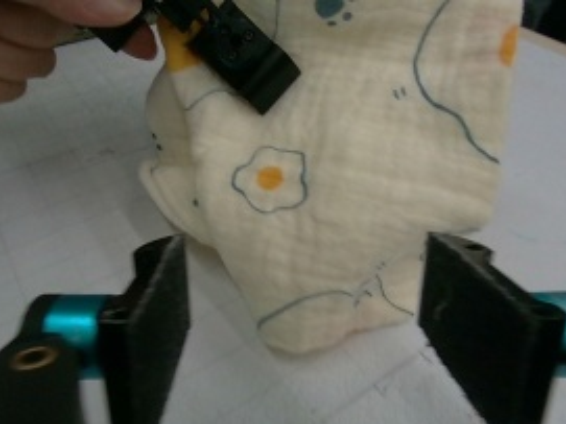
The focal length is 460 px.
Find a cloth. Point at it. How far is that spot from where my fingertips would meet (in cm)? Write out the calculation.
Where the fingertips would meet: pixel (294, 276), depth ≈ 11.2 cm
Cloth: pixel (349, 178), depth ≈ 15.5 cm
Ahead = object depth − fingertip depth = 15.5 − 11.2 = 4.3 cm
Right of the fingertips ≈ 2.2 cm
Down from the fingertips ≈ -3.1 cm
Straight-line distance = √(ahead² + right² + down²) = √(4.3² + 2.2² + (-3.1)²) = 5.7 cm
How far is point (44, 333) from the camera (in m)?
0.074
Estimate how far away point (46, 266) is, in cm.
19.8
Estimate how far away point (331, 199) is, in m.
0.157
